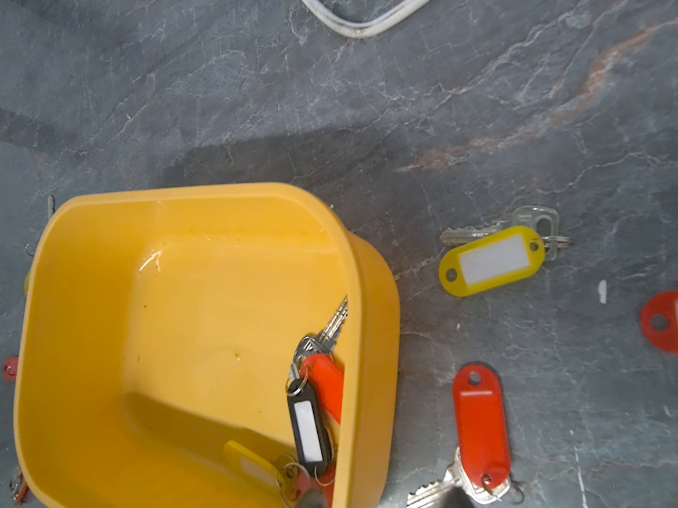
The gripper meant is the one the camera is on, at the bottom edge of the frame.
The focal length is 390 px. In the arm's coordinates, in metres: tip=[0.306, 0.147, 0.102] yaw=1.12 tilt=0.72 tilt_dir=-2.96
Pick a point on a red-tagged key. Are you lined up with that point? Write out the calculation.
Red-tagged key: pixel (477, 391)
Spot straight below the gripper: (480, 415)
Error right in the picture ~ -0.001 m
Error up in the picture ~ 0.009 m
Picture right, in the arm's axes = (cos(yaw), sin(yaw)) = (cos(1.12), sin(1.12)) = (0.436, 0.900)
Picture up, in the arm's axes = (-sin(yaw), cos(yaw)) = (-0.900, 0.436)
Move = error right * picture right + error up * picture up = -0.001 * (0.436, 0.900) + 0.009 * (-0.900, 0.436) = (-0.009, 0.003) m
Target = tip + move = (0.306, 0.147) + (-0.009, 0.003) = (0.297, 0.150) m
Length of the move = sqrt((-0.009)**2 + 0.003**2) = 0.009 m
Lined up (within 0.02 m)? 0.009 < 0.02, so yes
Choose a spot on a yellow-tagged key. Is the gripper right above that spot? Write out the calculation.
Yellow-tagged key: pixel (501, 258)
Spot straight below the gripper: (480, 415)
Error right in the picture ~ 0.010 m
Error up in the picture ~ 0.066 m
Picture right, in the arm's axes = (cos(yaw), sin(yaw)) = (cos(1.12), sin(1.12)) = (0.436, 0.900)
Picture up, in the arm's axes = (-sin(yaw), cos(yaw)) = (-0.900, 0.436)
Move = error right * picture right + error up * picture up = 0.010 * (0.436, 0.900) + 0.066 * (-0.900, 0.436) = (-0.055, 0.038) m
Target = tip + move = (0.306, 0.147) + (-0.055, 0.038) = (0.251, 0.185) m
Length of the move = sqrt((-0.055)**2 + 0.038**2) = 0.067 m
Lined up (within 0.02 m)? 0.067 >= 0.02, so no
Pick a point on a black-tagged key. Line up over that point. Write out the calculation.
Black-tagged key: pixel (311, 435)
Spot straight below the gripper: (480, 415)
Error right in the picture ~ -0.089 m
Error up in the picture ~ -0.019 m
Picture right, in the arm's axes = (cos(yaw), sin(yaw)) = (cos(1.12), sin(1.12)) = (0.436, 0.900)
Picture up, in the arm's axes = (-sin(yaw), cos(yaw)) = (-0.900, 0.436)
Move = error right * picture right + error up * picture up = -0.089 * (0.436, 0.900) + (-0.019) * (-0.900, 0.436) = (-0.022, -0.088) m
Target = tip + move = (0.306, 0.147) + (-0.022, -0.088) = (0.284, 0.059) m
Length of the move = sqrt((-0.022)**2 + (-0.088)**2) = 0.091 m
Lined up before the move (within 0.02 m)? 0.091 >= 0.02, so no
